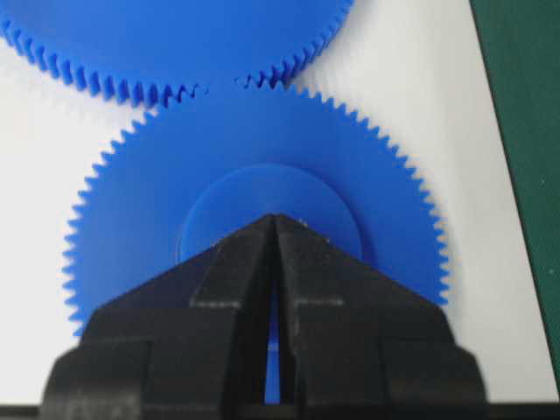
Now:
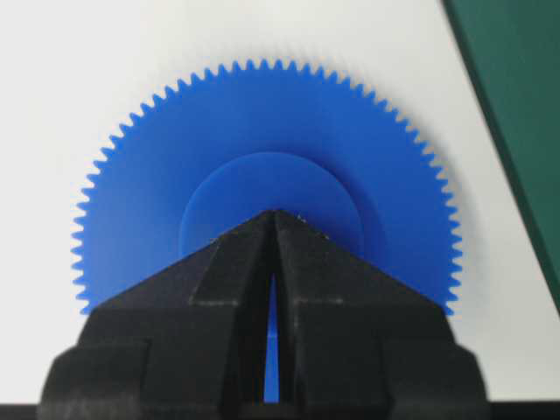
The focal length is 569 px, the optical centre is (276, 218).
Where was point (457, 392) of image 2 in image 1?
on the gripper
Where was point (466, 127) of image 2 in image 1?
out of view
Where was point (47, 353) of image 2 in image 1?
out of view
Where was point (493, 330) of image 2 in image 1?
out of view
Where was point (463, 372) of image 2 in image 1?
on the gripper
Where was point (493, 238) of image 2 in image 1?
out of view
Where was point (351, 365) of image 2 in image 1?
on the gripper
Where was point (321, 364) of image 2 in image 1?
on the gripper
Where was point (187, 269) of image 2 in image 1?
on the gripper
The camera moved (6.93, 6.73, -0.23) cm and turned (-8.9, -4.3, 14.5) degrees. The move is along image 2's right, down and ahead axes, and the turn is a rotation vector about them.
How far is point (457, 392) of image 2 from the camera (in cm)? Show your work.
In image 1: it moves with the camera, so can't triangulate
Depth by eye ≈ 6.5 cm
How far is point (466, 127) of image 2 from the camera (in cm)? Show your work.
In image 1: out of view, so can't triangulate
Depth by eye ≈ 19.1 cm
